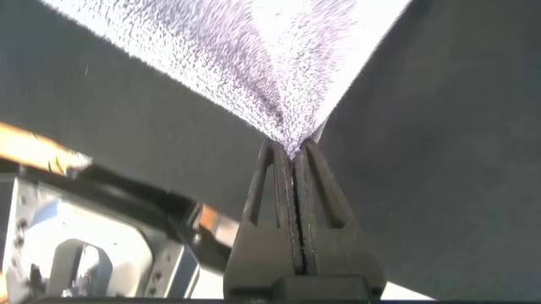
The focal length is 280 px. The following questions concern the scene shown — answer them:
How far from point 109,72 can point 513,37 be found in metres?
0.267

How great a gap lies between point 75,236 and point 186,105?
231mm

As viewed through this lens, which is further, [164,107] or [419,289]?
[419,289]

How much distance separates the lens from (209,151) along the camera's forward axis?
225 mm

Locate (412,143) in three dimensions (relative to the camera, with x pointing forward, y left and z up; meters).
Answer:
(0.199, -0.105, 0.008)

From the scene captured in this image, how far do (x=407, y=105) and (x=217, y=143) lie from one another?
0.142 metres

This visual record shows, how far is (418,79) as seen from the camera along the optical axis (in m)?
0.178

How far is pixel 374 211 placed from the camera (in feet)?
0.757

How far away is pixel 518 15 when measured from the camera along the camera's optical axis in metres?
0.155

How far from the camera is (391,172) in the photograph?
0.695 feet

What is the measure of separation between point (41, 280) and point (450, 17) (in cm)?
49.9

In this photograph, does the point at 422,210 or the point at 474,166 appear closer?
the point at 474,166

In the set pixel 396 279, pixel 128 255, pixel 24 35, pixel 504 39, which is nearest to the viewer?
pixel 504 39

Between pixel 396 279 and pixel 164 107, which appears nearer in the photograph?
pixel 164 107

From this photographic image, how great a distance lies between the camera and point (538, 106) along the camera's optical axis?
175 mm

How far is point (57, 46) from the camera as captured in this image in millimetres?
197

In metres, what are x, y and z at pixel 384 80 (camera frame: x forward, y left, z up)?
(0.181, -0.077, 0.049)

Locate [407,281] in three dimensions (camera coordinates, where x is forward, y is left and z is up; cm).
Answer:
(26.4, -13.5, -12.3)

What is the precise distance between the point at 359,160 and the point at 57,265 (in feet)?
1.230

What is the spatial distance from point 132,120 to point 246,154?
96 mm

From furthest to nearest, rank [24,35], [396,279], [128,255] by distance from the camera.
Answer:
[128,255], [396,279], [24,35]

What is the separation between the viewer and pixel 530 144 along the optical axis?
187mm

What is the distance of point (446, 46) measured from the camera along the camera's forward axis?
6.58 inches
